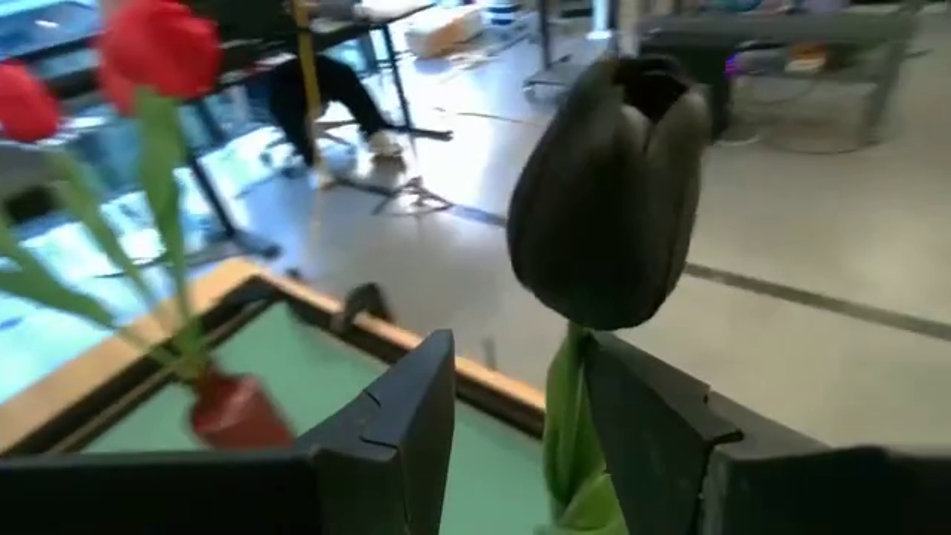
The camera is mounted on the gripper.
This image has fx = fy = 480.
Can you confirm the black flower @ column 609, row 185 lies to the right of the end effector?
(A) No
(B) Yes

B

